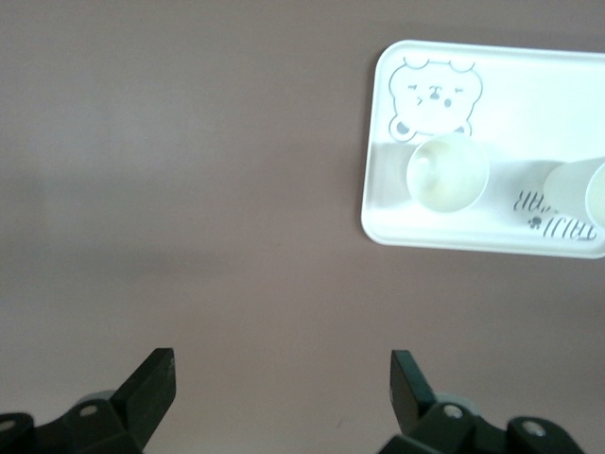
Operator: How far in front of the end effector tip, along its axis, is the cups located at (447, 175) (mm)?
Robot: 253 mm
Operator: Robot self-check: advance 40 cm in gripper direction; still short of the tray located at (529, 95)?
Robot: no
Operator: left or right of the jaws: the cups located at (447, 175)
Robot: right
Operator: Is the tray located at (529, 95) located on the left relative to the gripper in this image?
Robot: no
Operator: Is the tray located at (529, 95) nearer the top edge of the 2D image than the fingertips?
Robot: yes
